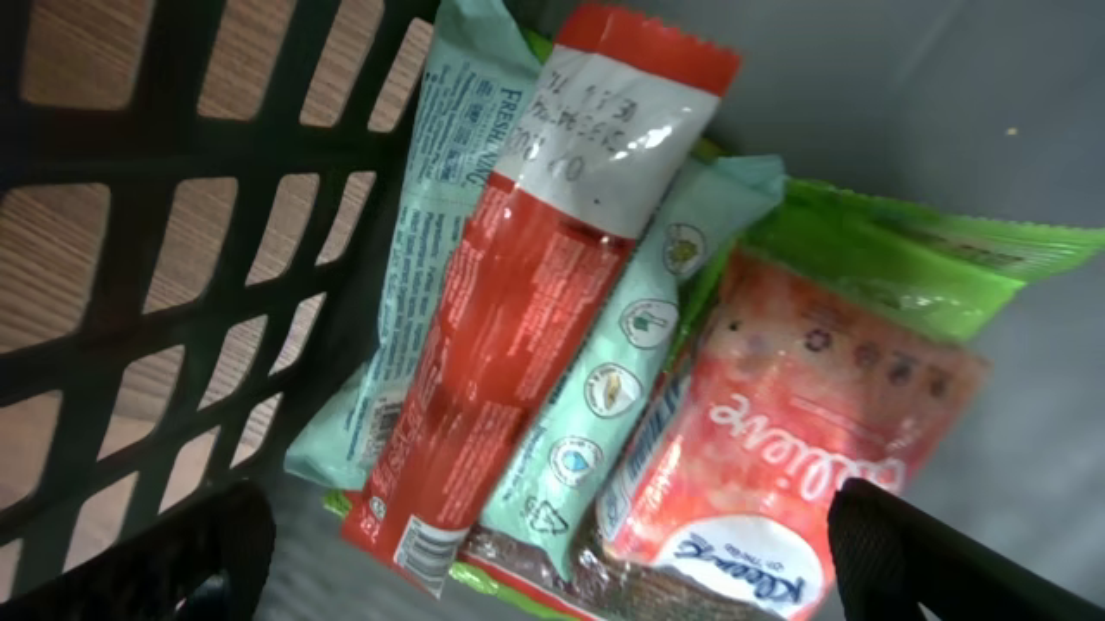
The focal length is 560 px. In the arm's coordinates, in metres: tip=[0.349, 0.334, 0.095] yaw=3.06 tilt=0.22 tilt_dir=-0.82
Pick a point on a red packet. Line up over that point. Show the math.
Red packet: pixel (537, 295)
Where the gripper would land: (580, 400)
Gap right in the image ≈ -0.010 m
Gap up in the image ≈ 0.027 m
Image right, in the arm's axes = (cos(yaw), sin(yaw)) = (cos(3.06), sin(3.06)) = (-0.997, 0.082)
Image up, in the arm's axes = (-sin(yaw), cos(yaw)) = (-0.082, -0.997)
Move = gap right · image right + gap up · image up = -0.010 · (-0.997, 0.082) + 0.027 · (-0.082, -0.997) = (0.008, -0.028) m
Target = tip + move = (0.349, 0.334) + (0.008, -0.028) = (0.357, 0.306) m
Distance to move = √(0.008² + (-0.028)²) = 0.029 m
Lined up already (within 0.02 m)? 0.029 ≥ 0.02, so no
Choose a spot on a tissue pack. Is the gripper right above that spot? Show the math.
Tissue pack: pixel (779, 466)
Where the gripper would land: (580, 400)
Gap right in the image ≈ 0.045 m
Gap up in the image ≈ -0.007 m
Image right, in the arm's axes = (cos(yaw), sin(yaw)) = (cos(3.06), sin(3.06)) = (-0.997, 0.082)
Image up, in the arm's axes = (-sin(yaw), cos(yaw)) = (-0.082, -0.997)
Move = gap right · image right + gap up · image up = 0.045 · (-0.997, 0.082) + (-0.007) · (-0.082, -0.997) = (-0.044, 0.011) m
Target = tip + move = (0.349, 0.334) + (-0.044, 0.011) = (0.305, 0.345) m
Distance to move = √((-0.044)² + 0.011²) = 0.045 m
Lined up (within 0.02 m)? 0.045 ≥ 0.02, so no
